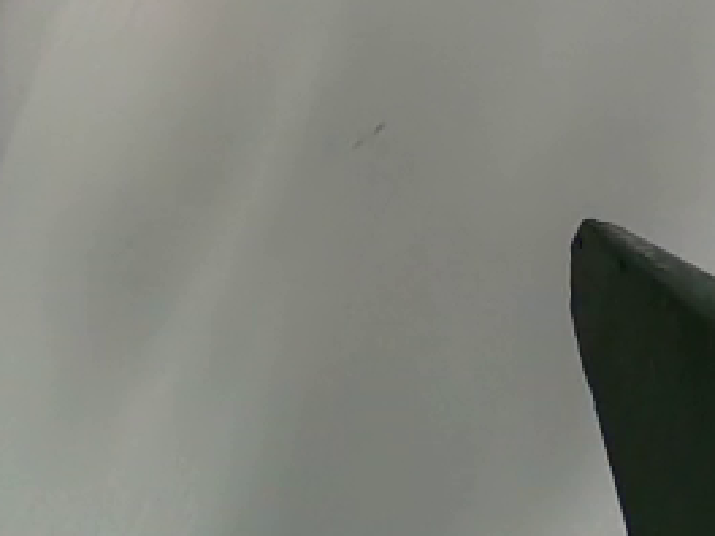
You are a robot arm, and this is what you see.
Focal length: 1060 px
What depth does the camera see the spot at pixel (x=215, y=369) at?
0.307m
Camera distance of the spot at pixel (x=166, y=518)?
0.303m
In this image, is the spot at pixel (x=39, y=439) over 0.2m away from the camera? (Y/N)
Y
